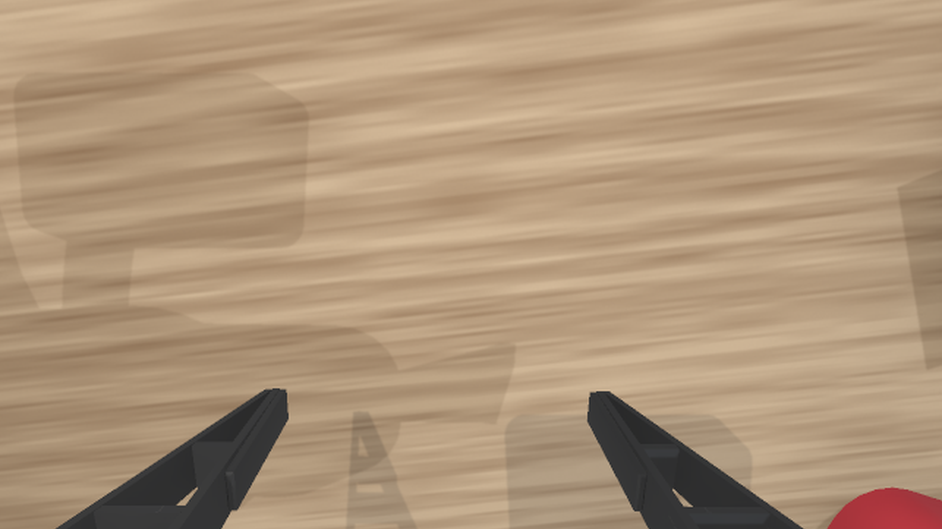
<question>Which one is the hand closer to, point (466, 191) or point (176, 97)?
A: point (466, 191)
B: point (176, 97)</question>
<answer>A</answer>
